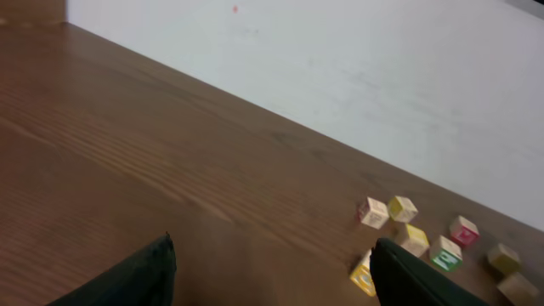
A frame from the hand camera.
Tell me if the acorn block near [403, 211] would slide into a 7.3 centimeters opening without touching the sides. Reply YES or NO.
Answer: YES
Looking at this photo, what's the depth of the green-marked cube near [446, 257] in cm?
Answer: 38.4
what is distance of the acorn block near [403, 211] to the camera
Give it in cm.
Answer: 43.4
